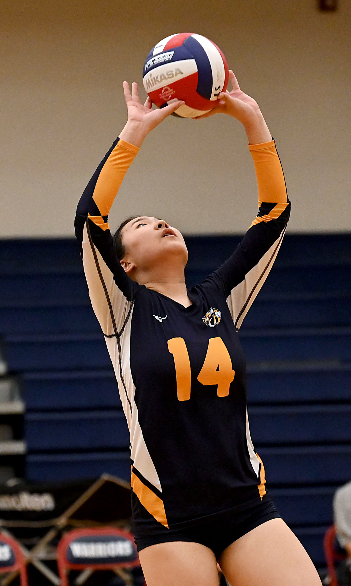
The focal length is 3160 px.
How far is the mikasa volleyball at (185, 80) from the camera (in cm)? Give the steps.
Endpoints: (143, 75), (228, 75)
Real size: about 17.7 cm
Size in the image = 228 - 143 = 85 px
Distance = focal length * real size / size in the image = 3160 * 17.7 / 85 = 658.0 cm
